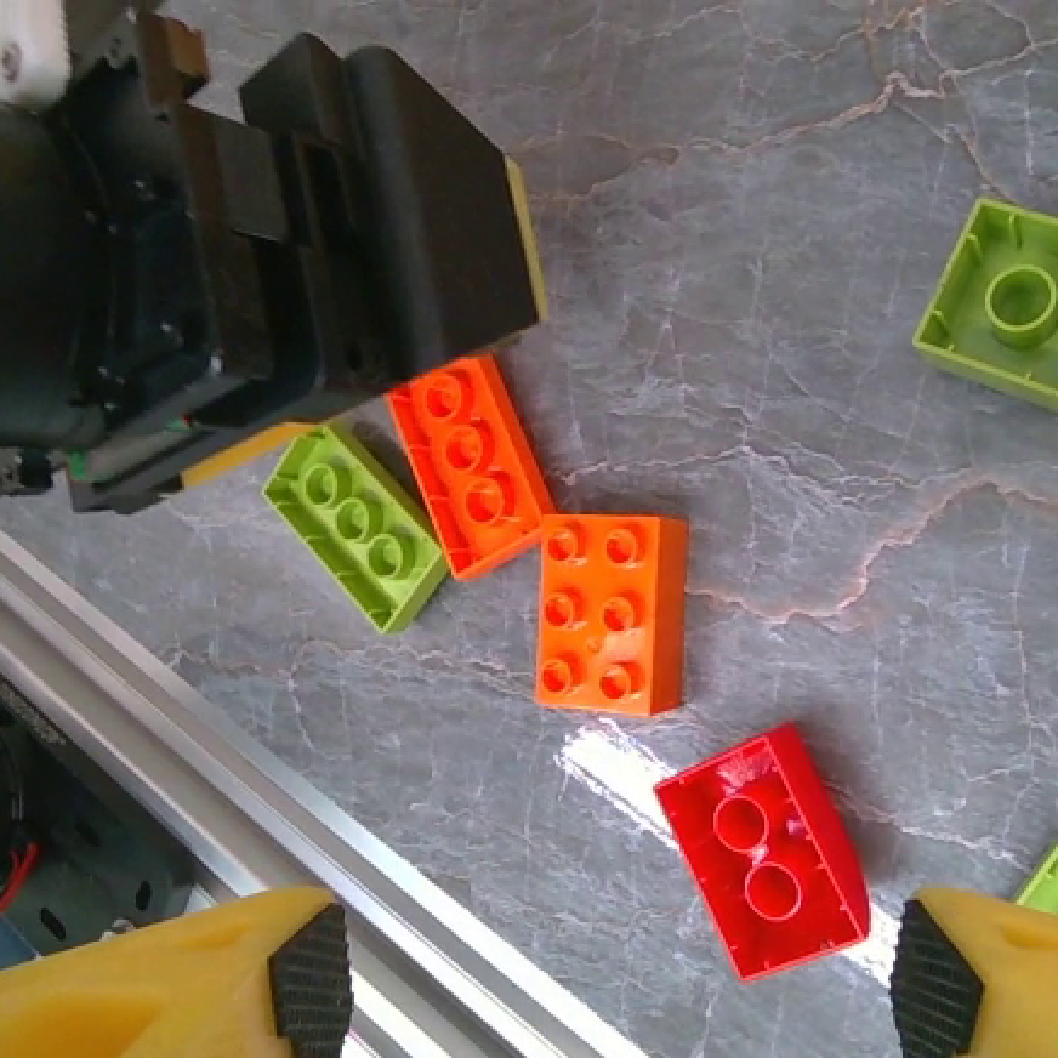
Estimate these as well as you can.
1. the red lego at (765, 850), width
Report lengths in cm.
About 3.5 centimeters.
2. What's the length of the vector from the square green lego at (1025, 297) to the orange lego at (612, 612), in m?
About 0.113 meters.
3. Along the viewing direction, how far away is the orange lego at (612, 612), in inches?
About 9.0 inches.
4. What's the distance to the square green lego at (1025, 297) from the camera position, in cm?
About 19.0 centimeters.
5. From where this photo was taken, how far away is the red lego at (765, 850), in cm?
About 21.1 centimeters.
